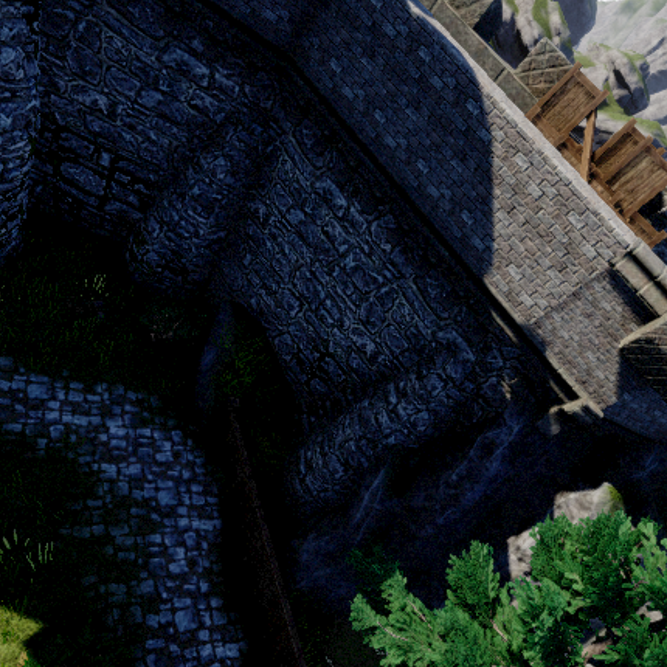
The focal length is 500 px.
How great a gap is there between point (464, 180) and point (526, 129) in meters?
1.48

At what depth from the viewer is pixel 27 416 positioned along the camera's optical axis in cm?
1164

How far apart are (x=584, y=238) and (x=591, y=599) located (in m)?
6.08

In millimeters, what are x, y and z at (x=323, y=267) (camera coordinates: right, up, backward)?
(-235, 1771, -13468)

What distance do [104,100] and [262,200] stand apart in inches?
179

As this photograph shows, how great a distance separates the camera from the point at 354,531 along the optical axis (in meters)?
12.6

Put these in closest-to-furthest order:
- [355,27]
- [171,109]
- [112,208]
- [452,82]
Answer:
[452,82] → [355,27] → [171,109] → [112,208]

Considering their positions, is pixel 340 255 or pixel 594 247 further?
pixel 340 255

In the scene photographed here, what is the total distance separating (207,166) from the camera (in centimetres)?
1374

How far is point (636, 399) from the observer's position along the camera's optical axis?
950 cm

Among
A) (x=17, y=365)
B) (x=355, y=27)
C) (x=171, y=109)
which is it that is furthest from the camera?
(x=171, y=109)

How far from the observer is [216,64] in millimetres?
12352

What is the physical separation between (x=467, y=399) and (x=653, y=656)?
6.70 m

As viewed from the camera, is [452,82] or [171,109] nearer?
[452,82]

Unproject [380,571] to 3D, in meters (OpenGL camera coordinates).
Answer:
(0.83, -4.07, -8.40)

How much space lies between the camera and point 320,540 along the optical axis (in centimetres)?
1294

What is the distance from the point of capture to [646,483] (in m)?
10.8

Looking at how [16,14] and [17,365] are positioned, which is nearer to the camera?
[16,14]

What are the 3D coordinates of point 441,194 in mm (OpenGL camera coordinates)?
(2315, 2941, -10461)

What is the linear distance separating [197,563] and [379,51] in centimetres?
1183

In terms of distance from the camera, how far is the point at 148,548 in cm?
1092

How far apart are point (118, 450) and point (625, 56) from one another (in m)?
76.8

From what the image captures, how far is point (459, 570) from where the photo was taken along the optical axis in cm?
754
